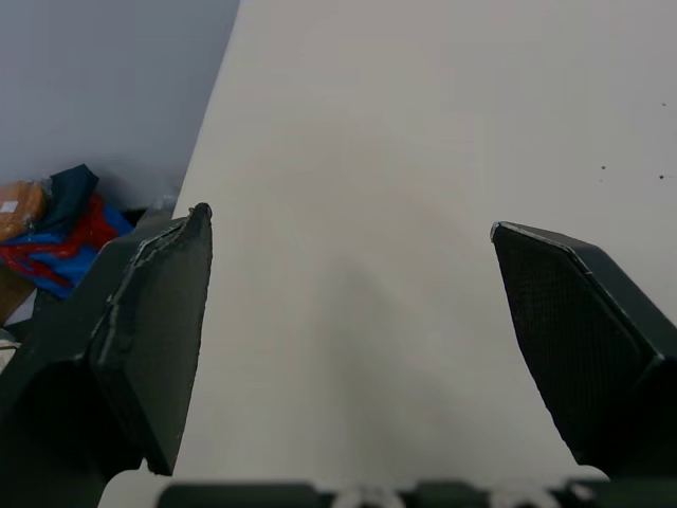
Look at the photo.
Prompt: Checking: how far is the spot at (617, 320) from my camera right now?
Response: 2.4 in

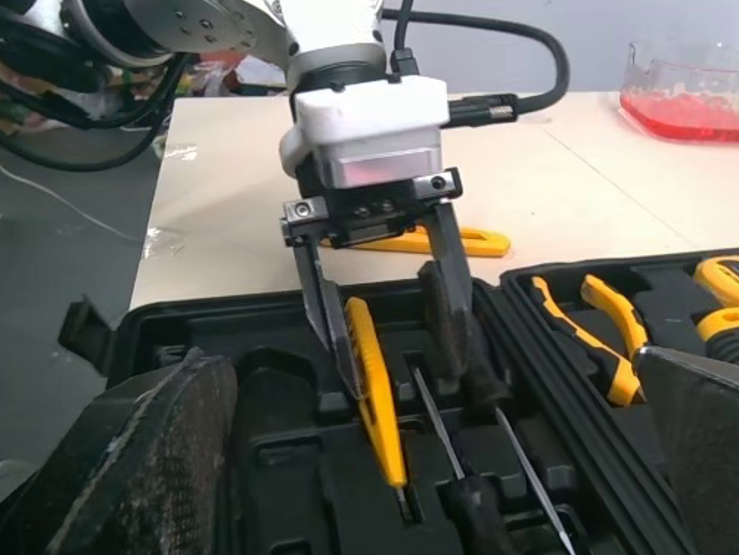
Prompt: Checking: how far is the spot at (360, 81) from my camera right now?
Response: 9.3 in

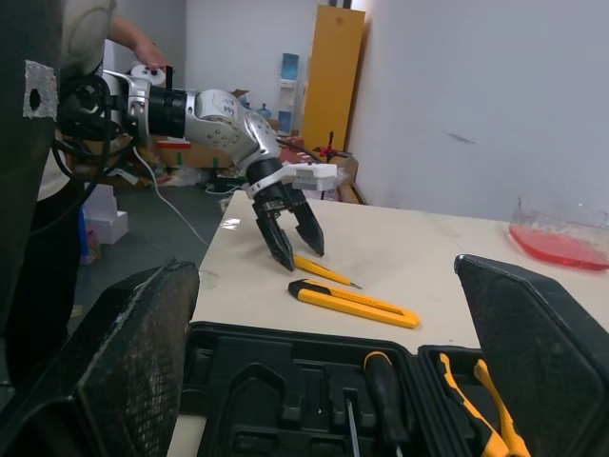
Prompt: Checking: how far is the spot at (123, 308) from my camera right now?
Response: 2.6 in

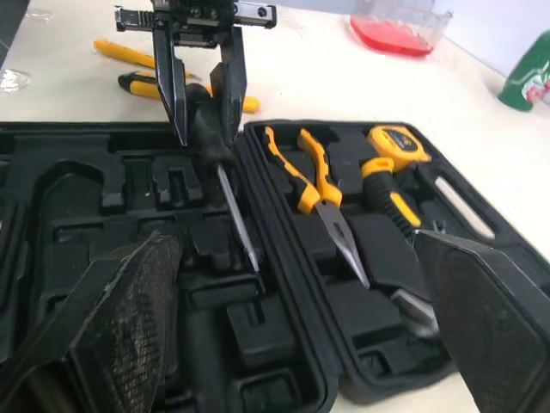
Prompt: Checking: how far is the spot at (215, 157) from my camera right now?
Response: 8.0 in

